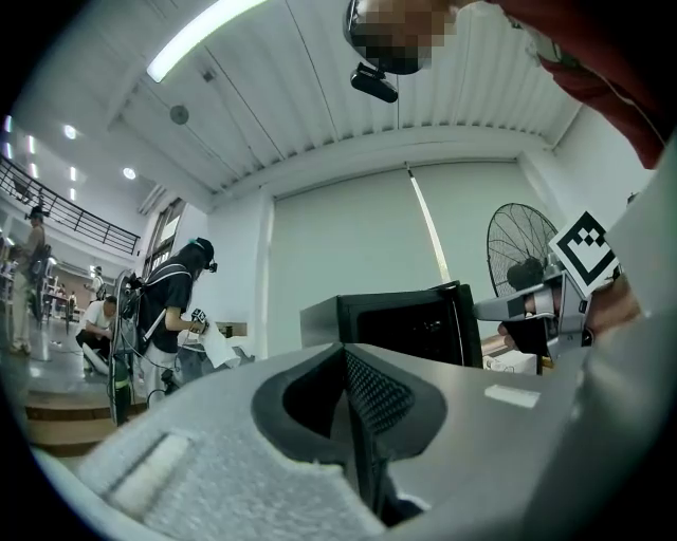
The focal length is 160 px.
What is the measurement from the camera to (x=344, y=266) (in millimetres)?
1491

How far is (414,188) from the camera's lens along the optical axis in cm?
154.4

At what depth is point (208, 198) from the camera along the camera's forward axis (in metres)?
1.942

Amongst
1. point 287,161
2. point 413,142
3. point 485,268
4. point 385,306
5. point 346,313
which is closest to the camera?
point 346,313

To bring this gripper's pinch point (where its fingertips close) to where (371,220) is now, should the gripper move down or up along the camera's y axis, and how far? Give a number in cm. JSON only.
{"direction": "up", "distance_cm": 52.6}

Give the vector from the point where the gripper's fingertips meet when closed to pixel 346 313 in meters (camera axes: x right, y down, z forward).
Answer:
(0.002, 0.026, 0.156)

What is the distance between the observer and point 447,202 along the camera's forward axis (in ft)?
4.639

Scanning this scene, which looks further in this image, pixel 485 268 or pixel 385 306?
pixel 485 268

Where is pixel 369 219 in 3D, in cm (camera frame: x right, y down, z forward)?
(29.4, -48.6, 156.3)

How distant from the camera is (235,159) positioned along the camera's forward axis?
155.6cm

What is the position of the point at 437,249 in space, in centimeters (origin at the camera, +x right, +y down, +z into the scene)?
(88.6, -15.9, 133.0)

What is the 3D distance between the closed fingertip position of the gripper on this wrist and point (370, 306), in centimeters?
18.8

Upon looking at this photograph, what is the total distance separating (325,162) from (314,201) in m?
0.467

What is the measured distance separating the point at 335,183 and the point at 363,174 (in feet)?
1.130

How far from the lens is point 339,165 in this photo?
1660 mm

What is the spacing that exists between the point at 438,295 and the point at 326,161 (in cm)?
180.8

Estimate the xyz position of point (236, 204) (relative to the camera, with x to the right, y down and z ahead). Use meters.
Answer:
(-1.437, -0.869, 1.898)

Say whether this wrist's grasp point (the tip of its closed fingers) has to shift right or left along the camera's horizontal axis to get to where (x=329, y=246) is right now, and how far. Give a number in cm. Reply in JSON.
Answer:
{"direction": "left", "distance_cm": 11.8}

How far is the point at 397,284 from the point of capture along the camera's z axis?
4.393ft

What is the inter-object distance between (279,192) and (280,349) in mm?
1870

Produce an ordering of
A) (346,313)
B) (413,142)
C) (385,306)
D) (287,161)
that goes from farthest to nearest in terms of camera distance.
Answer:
(287,161) → (413,142) → (385,306) → (346,313)

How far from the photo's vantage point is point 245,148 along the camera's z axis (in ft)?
4.791

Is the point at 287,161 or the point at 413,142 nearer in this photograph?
the point at 413,142

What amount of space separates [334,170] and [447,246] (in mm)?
1483

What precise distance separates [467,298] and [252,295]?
161.3 cm

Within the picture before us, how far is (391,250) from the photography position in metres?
1.426
